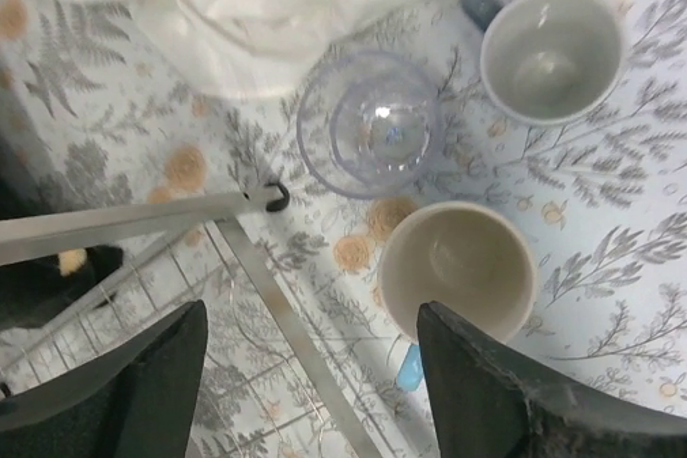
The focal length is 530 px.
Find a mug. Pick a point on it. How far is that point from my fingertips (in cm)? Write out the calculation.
Where the fingertips would meet: at (312, 309), depth ≈ 14.9 cm
Mug: at (553, 56), depth ≈ 33.8 cm
Ahead = object depth - fingertip depth = 33.8 - 14.9 = 18.9 cm
Right of the fingertips ≈ 15.3 cm
Down from the fingertips ≈ -13.8 cm
Distance = √(ahead² + right² + down²) = √(18.9² + 15.3² + (-13.8)²) = 28.0 cm
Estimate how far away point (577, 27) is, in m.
0.289
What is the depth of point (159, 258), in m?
0.471
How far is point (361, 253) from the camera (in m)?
0.404
